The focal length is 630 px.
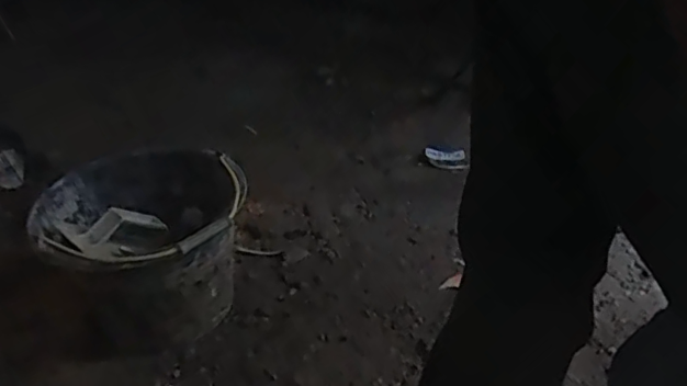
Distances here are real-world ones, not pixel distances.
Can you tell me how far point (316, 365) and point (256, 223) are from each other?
1.173ft

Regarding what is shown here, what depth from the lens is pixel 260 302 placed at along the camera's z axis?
927 millimetres

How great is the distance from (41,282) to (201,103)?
0.945m

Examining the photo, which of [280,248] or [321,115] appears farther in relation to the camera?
[321,115]

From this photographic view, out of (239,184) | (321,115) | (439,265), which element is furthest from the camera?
(321,115)

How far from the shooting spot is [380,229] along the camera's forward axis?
1084mm

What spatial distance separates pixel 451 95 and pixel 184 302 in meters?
0.845

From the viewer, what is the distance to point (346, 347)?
84.2 centimetres

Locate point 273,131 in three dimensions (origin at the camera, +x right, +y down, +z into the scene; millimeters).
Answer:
(-172, -153, 1545)

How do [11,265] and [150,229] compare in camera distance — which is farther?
[11,265]

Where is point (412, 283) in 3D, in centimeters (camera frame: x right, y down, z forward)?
(10.4, 13.8, 95.1)

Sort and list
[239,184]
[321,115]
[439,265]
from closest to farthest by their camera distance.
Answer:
1. [239,184]
2. [439,265]
3. [321,115]

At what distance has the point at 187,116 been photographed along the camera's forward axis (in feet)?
5.752

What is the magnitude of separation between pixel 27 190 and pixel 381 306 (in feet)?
2.681

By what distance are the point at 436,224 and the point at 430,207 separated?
0.061m

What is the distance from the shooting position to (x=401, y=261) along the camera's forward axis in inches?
39.75

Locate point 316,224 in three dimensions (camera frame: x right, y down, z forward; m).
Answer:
(-0.047, 0.055, 1.100)

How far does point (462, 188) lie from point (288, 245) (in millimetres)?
367

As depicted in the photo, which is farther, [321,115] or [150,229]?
[321,115]

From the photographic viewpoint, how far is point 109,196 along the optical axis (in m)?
0.902

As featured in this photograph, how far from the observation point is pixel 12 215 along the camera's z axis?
3.896 feet

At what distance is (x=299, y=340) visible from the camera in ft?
2.771

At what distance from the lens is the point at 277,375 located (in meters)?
0.799
